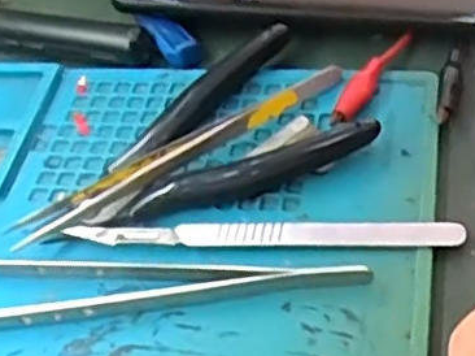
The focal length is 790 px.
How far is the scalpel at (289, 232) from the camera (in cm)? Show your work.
Opposite edges: (65, 234), (468, 234)
Real size ≈ 13.8 cm
Size in the image = 468 - 65 = 403 px
Distance = focal length × real size / size in the image = 790 × 13.8 / 403 = 27.1 cm
